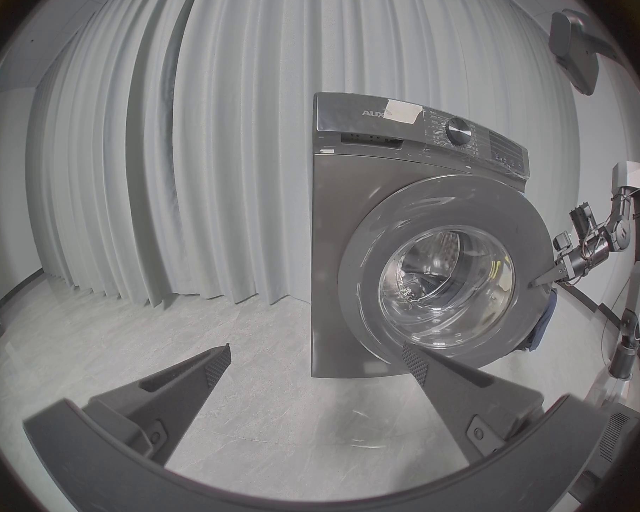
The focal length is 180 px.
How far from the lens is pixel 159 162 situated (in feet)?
2.128

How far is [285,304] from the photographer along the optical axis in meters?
1.020

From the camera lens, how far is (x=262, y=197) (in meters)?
0.807

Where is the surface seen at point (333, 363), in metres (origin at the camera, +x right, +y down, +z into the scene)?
(0.046, 0.350, 0.547)

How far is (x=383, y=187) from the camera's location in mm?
337

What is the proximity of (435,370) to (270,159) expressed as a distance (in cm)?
91.5

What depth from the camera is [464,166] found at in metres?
0.309

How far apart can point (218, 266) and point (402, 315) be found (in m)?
0.916

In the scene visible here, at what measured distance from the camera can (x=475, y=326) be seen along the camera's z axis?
0.434 m

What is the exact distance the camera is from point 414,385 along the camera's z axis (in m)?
0.565

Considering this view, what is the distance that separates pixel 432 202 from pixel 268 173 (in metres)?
0.711

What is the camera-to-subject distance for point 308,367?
2.146ft

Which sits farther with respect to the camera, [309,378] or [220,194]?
[220,194]

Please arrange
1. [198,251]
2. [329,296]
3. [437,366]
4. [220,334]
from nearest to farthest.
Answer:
[437,366] < [329,296] < [220,334] < [198,251]

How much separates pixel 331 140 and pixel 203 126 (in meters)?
0.806

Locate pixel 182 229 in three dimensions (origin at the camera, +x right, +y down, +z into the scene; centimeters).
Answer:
(-74.2, -14.1, 83.5)

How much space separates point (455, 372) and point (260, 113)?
970 mm

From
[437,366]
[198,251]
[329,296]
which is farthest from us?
[198,251]

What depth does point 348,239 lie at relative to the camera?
383 mm

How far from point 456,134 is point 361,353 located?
2.030ft

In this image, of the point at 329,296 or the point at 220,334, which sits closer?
the point at 329,296

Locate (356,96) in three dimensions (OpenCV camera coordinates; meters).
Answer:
(0.070, -0.294, 0.269)

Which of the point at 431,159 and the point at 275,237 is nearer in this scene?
the point at 431,159
